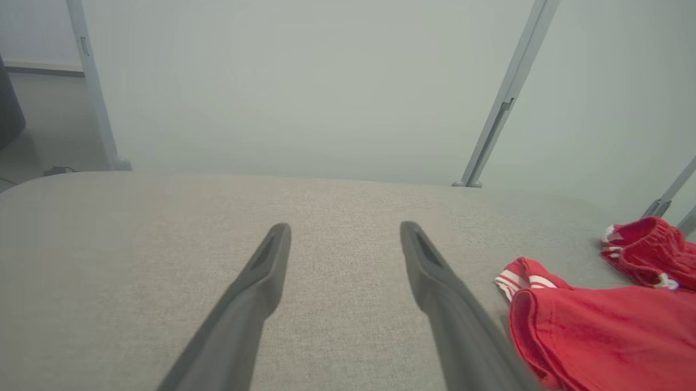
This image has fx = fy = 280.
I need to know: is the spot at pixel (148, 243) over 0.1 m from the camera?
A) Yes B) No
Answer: A
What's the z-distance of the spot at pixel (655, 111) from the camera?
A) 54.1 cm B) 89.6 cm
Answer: B
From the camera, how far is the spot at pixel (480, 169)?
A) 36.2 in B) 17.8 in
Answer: A
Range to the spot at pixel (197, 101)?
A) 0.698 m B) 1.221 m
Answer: A
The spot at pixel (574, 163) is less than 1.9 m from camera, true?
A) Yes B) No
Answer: A
